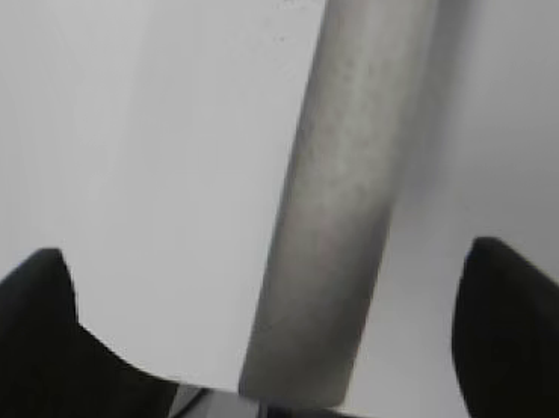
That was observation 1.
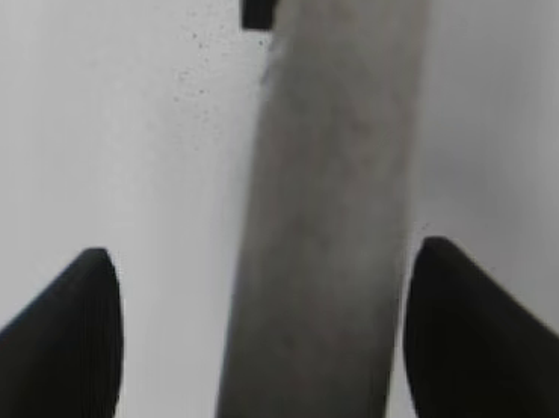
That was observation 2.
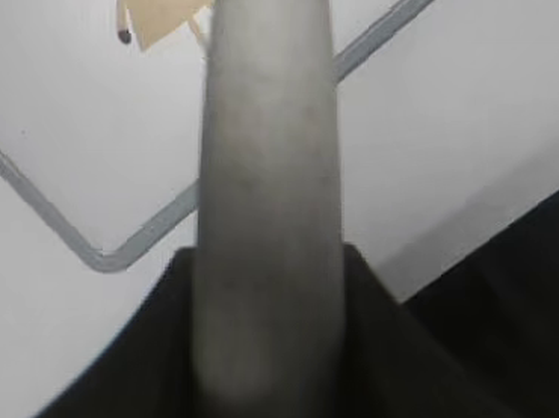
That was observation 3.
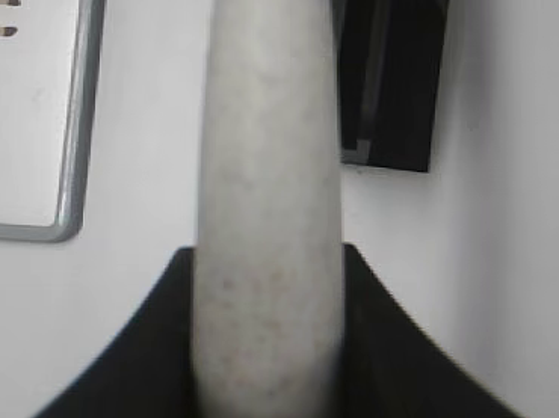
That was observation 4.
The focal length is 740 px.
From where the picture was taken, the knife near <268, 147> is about 9 cm away.
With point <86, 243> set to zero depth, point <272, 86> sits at -29 cm.
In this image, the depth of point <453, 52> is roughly 36 cm.
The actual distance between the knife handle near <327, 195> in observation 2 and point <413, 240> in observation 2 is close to 17 cm.
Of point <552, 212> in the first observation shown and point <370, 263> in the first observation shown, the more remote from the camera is point <552, 212> in the first observation shown.
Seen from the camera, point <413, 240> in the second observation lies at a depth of 24 cm.
